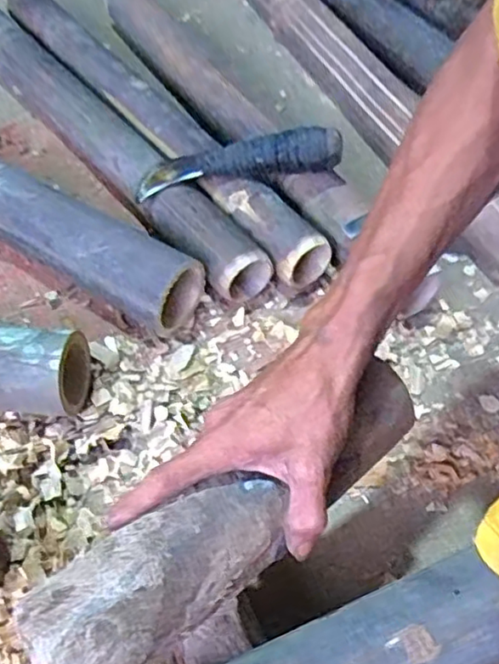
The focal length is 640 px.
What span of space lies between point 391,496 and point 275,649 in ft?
0.665

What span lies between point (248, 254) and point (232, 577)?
1.099 feet

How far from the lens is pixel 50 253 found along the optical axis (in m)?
0.610

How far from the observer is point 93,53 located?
0.793 m

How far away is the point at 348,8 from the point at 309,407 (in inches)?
27.15

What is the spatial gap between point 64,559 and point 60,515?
4.2 centimetres

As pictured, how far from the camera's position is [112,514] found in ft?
1.111

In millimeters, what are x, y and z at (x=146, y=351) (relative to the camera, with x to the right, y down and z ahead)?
(-99, 22, 603)

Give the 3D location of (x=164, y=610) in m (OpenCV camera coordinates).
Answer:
(-0.044, 0.144, 0.309)

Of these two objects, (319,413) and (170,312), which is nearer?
(319,413)

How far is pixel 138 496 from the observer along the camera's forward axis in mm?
337

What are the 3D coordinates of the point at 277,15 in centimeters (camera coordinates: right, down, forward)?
(3.4, -40.3, 88.9)

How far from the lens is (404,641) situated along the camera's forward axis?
352 millimetres

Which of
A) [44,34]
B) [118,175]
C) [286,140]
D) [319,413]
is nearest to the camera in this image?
[319,413]

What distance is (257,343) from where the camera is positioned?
0.608 metres

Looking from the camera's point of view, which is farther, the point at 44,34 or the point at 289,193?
the point at 44,34

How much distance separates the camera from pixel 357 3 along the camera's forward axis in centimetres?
85.7

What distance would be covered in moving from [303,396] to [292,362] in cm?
2.3

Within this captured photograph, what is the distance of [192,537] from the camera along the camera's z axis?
0.327m

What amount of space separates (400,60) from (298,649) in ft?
2.280

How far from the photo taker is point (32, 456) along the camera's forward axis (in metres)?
0.512

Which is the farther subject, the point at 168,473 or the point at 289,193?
the point at 289,193

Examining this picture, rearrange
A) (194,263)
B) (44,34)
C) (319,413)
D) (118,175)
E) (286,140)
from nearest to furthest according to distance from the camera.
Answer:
(319,413) → (194,263) → (286,140) → (118,175) → (44,34)
